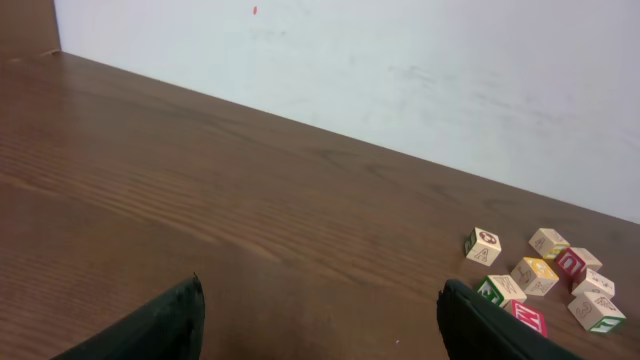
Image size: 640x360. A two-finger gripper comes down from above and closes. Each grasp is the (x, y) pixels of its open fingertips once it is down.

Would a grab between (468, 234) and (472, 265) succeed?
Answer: Yes

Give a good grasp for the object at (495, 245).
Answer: [[457, 244], [498, 259]]

